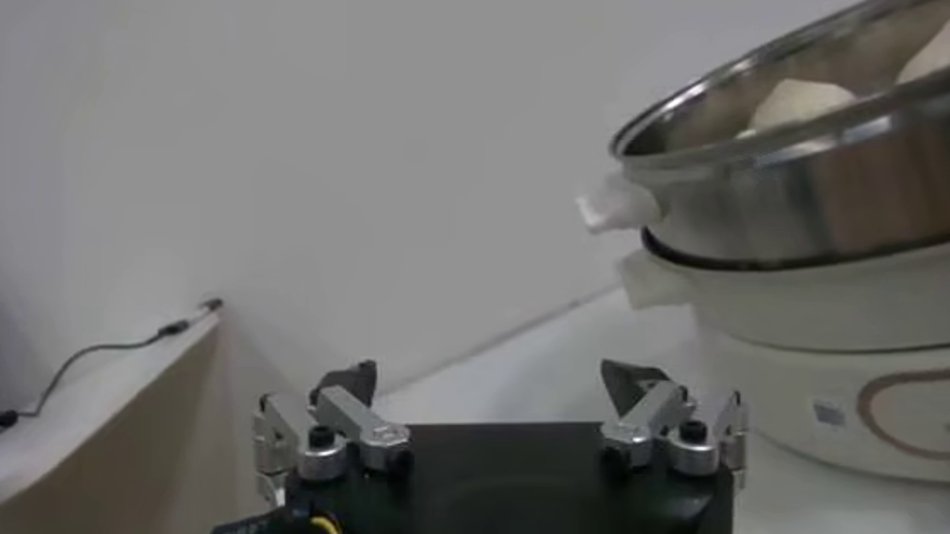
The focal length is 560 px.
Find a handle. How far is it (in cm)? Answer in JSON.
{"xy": [619, 207], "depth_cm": 35.6}
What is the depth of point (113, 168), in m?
0.70
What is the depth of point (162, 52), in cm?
67.0
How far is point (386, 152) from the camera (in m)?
0.69
